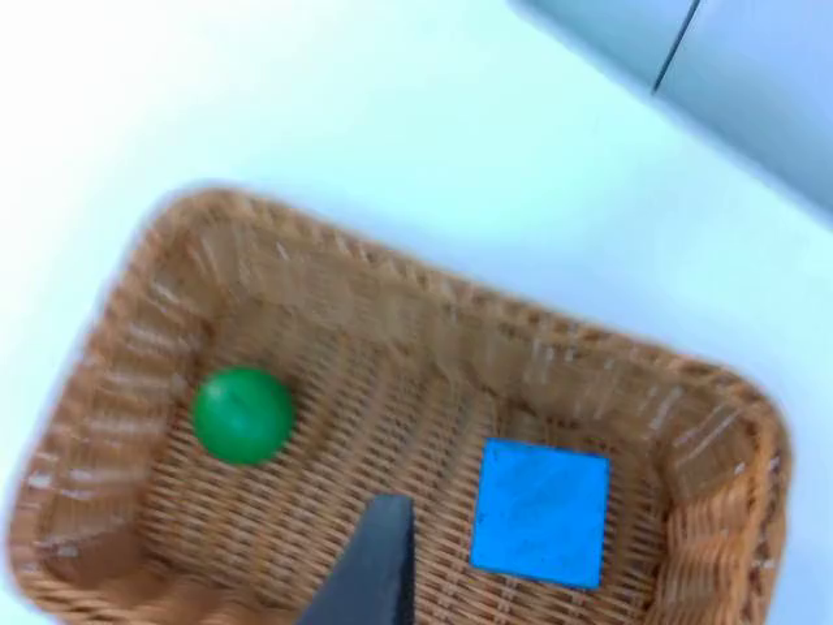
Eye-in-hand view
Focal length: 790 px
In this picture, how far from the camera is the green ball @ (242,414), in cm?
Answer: approximately 33.4 cm
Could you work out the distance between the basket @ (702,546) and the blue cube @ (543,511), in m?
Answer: approximately 0.080 m
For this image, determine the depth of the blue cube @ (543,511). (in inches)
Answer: approximately 11.9 in
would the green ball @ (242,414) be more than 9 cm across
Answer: no
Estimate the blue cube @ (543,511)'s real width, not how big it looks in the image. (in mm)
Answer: approximately 49 mm
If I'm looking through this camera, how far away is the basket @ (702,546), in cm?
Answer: approximately 33.4 cm
